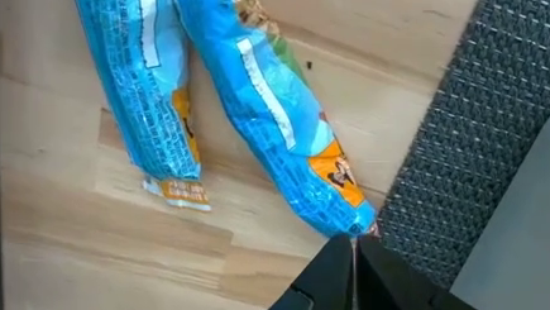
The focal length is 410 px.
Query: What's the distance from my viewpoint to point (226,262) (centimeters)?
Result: 21.1 cm
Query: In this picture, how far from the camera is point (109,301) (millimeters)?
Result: 230 mm
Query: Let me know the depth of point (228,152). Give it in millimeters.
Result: 186 mm
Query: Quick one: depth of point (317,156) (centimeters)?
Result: 16.6 cm
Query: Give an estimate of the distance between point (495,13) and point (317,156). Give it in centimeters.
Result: 8.6 cm
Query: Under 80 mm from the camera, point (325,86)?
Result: no
